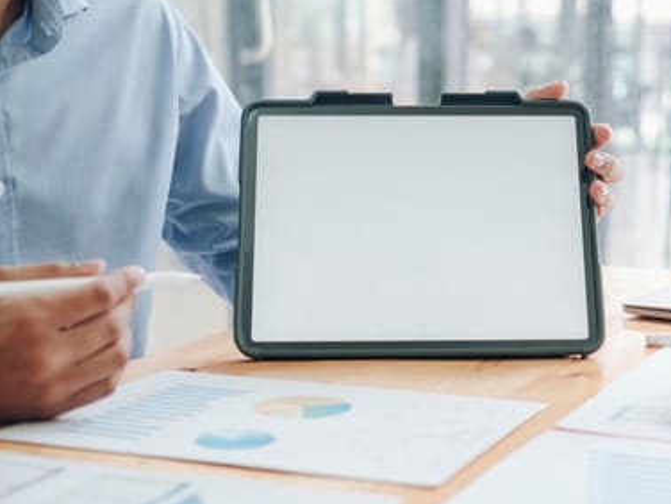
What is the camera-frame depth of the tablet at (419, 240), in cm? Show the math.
Opposite edges: (240, 219), (598, 221)
Physical size across the line of sight: about 31.9 cm
Apparent size = sqrt((598 - 240)^2 + (221 - 219)^2) = 358 px
Focal length: about 1120 px
Depth = focal length * physical size / apparent size = 1120 * 31.9 / 358 = 99.8 cm
